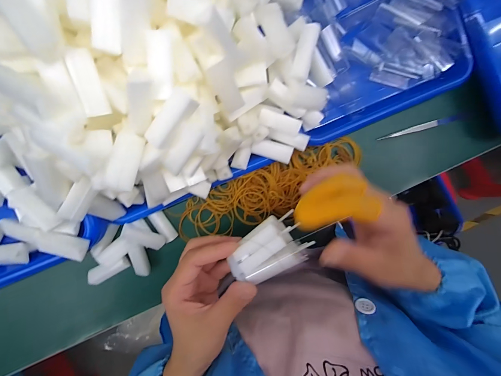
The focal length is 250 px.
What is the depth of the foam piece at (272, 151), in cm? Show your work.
Opposite edges: (253, 144), (291, 156)
Physical size ≈ 4.6 cm
Size in the image = sqrt((291 - 253)^2 + (156 - 144)^2) = 40 px
Depth = focal length * physical size / size in the image = 250 * 4.6 / 40 = 28.8 cm
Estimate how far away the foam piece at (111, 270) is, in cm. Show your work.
Opposite edges: (87, 281), (128, 259)
Physical size ≈ 5.5 cm
Size in the image = sqrt((128 - 87)^2 + (281 - 259)^2) = 47 px
Depth = focal length * physical size / size in the image = 250 * 5.5 / 47 = 29.3 cm
